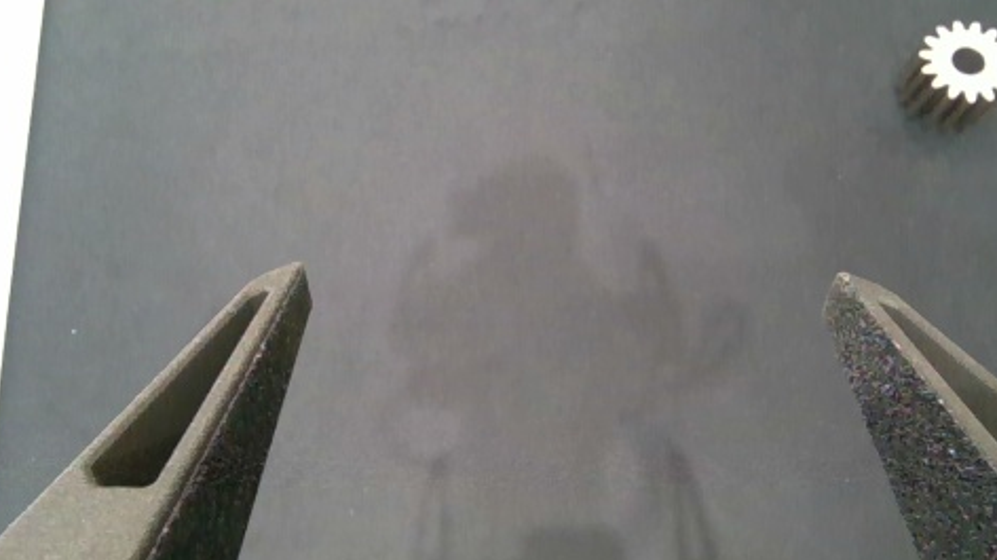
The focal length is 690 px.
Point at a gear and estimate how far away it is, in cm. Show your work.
Location: (960, 70)
Edges: (921, 51), (995, 100)
Size in pixels = √((995 − 921)² + (100 − 51)²) = 89 px
Actual size ≈ 3.9 cm
Distance from the camera = focal length × actual size ÷ size in pixels = 690 × 3.9 ÷ 89 = 30.2 cm
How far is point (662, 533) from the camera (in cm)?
29.2
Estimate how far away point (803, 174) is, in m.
0.33
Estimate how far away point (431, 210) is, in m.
0.34
